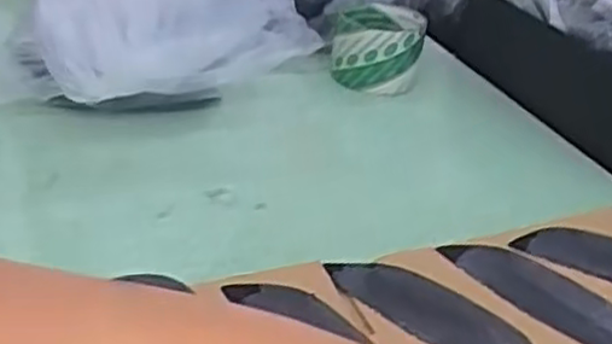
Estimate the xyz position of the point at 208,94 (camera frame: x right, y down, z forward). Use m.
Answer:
(-0.079, -0.063, 0.669)

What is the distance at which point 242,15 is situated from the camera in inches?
24.96

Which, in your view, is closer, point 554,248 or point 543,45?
point 554,248

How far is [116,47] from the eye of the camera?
1.937 ft

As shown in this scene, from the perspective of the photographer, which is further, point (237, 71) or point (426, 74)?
point (426, 74)

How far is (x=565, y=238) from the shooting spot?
0.519 metres

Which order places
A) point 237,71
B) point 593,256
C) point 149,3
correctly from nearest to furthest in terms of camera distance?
point 593,256 < point 237,71 < point 149,3

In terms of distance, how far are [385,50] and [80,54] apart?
26.6 cm

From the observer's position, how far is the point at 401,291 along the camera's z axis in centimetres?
47.2

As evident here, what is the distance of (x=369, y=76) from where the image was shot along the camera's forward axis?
2.437 ft

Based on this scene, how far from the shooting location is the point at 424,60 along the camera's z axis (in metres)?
0.757

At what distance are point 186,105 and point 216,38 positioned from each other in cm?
8.0

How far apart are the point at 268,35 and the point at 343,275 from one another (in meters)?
0.259

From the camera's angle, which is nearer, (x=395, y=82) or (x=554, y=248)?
(x=554, y=248)

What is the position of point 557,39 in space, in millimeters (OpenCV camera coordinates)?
(220, -116, 698)

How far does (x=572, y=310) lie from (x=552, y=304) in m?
0.012

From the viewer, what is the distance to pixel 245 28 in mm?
643

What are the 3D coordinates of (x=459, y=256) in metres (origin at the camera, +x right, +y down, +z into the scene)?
(0.097, 0.053, 0.509)

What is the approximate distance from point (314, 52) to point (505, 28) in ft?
0.645

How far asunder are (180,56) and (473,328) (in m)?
0.302

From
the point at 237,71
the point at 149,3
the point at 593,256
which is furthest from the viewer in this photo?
the point at 149,3

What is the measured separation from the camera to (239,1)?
626 mm

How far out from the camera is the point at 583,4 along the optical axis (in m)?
0.694
